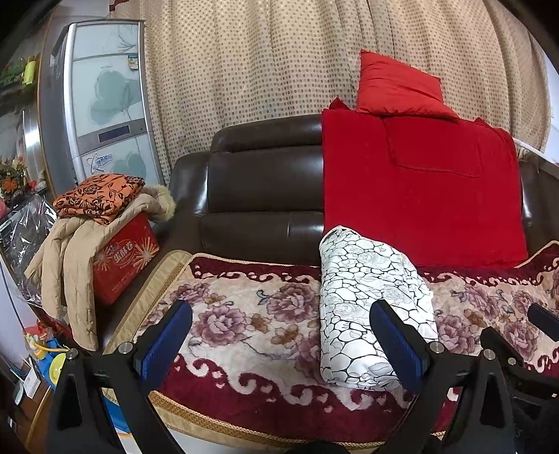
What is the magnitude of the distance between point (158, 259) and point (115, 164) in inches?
21.70

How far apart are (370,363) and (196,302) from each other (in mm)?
465

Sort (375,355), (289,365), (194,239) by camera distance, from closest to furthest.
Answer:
(375,355) → (289,365) → (194,239)

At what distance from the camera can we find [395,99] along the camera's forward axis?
60.3 cm

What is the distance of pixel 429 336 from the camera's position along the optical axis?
266 millimetres

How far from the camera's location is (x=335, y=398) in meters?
0.269

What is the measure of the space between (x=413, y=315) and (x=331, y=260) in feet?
0.723

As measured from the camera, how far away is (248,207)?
31.11 inches

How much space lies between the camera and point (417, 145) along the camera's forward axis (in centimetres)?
59.0

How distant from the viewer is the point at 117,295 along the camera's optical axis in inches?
19.25

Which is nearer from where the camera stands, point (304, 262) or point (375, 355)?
point (375, 355)

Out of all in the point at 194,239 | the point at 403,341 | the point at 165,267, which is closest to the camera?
the point at 403,341

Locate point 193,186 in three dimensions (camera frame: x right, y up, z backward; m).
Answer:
(-0.390, 0.188, -0.924)

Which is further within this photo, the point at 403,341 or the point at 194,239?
the point at 194,239

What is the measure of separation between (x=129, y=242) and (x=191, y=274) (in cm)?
23.2

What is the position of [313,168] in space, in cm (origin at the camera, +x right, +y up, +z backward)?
(11.1, 19.2, -69.0)

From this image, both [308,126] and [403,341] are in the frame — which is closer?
[403,341]

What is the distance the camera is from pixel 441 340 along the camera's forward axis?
31.3cm

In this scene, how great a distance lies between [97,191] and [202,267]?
423mm

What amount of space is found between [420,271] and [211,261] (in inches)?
26.05

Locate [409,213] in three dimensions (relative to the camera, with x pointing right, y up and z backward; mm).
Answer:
(405, 47, -595)

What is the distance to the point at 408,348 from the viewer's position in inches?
2.45

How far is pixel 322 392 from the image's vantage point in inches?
11.27
